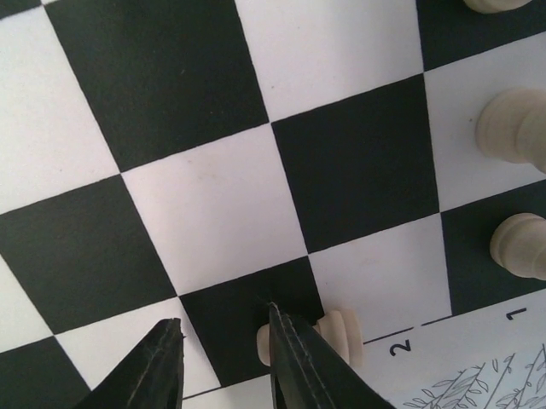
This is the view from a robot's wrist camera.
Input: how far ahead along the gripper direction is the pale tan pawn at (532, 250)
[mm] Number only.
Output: 9
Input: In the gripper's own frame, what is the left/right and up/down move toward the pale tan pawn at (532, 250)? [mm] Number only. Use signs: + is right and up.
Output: 75, 22
